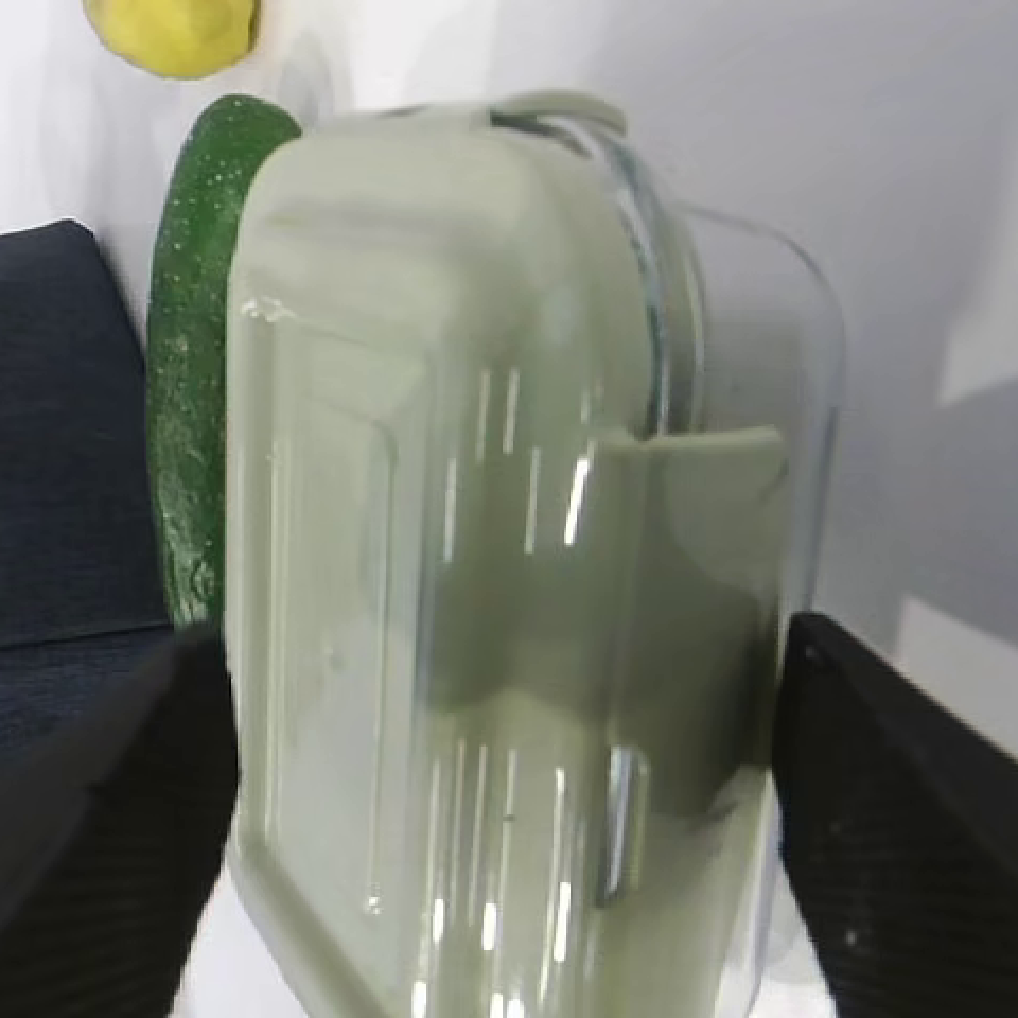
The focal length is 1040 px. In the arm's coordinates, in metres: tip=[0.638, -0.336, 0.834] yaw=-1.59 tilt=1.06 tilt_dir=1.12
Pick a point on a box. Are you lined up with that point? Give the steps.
Box: at (459, 425)
Where the gripper would land if lowered straight down: (497, 690)
Error right in the picture ≈ 0.009 m (measured in the arm's xy plane; from this camera angle, the point appears left of the landing spot)
Error up in the picture ≈ 0.030 m
Picture right, in the arm's axes = (cos(yaw), sin(yaw)) = (cos(-1.59), sin(-1.59)) = (-0.019, -1.000)
Picture up, in the arm's axes = (-sin(yaw), cos(yaw)) = (1.000, -0.019)
Move = error right × picture right + error up × picture up = 0.009 × (-0.019, -1.000) + 0.030 × (1.000, -0.019) = (0.030, -0.010) m
Target = tip + move = (0.638, -0.336) + (0.030, -0.010) = (0.668, -0.346) m
Distance to move = √(0.030² + (-0.010)²) = 0.032 m
Lined up (within 0.02 m)? 0.032 ≥ 0.02, so no
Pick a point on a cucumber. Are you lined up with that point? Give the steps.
Cucumber: at (202, 319)
Where the gripper would land if lowered straight down: (497, 690)
Error right in the picture ≈ -0.173 m
Error up in the picture ≈ 0.057 m
Picture right, in the arm's axes = (cos(yaw), sin(yaw)) = (cos(-1.59), sin(-1.59)) = (-0.019, -1.000)
Picture up, in the arm's axes = (-sin(yaw), cos(yaw)) = (1.000, -0.019)
Move = error right × picture right + error up × picture up = -0.173 × (-0.019, -1.000) + 0.057 × (1.000, -0.019) = (0.060, 0.172) m
Target = tip + move = (0.638, -0.336) + (0.060, 0.172) = (0.698, -0.164) m
Distance to move = √(0.060² + 0.172²) = 0.182 m
Lined up (within 0.02 m)? 0.182 ≥ 0.02, so no
